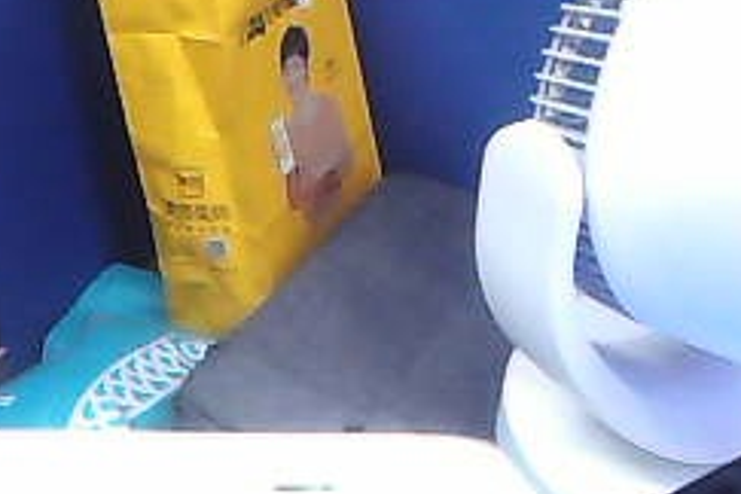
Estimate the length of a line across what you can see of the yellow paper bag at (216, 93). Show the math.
Real size: about 16.2 cm
Edge pixels: (122, 114), (360, 61)
Apparent size = sqrt((360 - 122)^2 + (114 - 61)^2) = 244 px
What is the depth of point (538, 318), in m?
0.596
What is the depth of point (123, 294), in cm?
93.7
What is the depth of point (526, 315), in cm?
60.3
